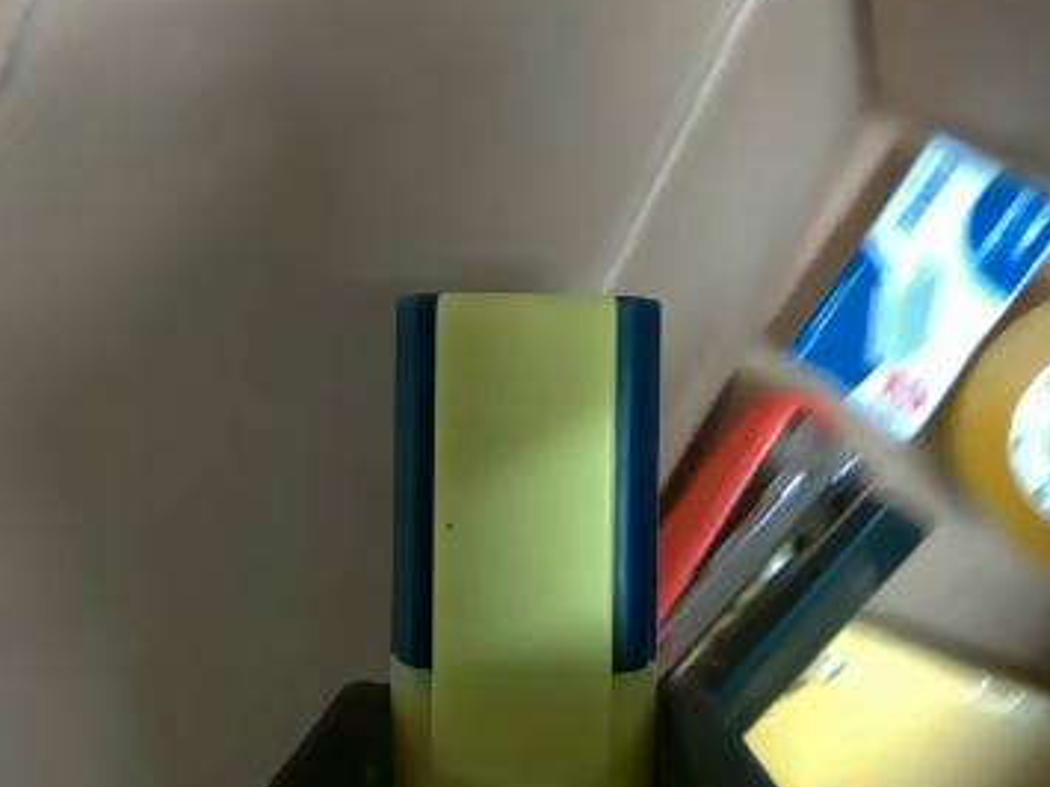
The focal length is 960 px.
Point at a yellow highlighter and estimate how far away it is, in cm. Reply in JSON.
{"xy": [525, 365], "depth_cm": 8.0}
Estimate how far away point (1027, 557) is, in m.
0.19
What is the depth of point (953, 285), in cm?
18.9
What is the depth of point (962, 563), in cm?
19.0
